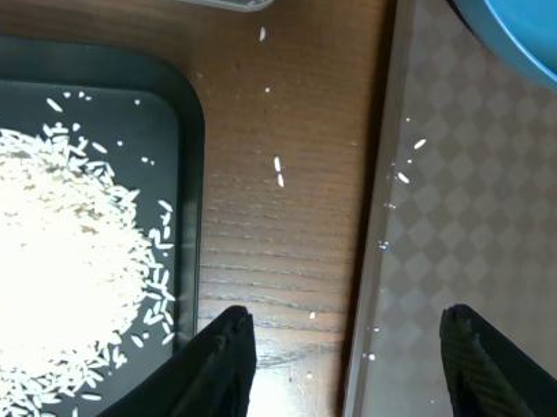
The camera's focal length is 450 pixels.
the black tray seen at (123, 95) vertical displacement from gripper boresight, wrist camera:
up by 21 mm
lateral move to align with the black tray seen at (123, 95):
left by 90 mm
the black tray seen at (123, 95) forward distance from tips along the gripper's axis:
106 mm
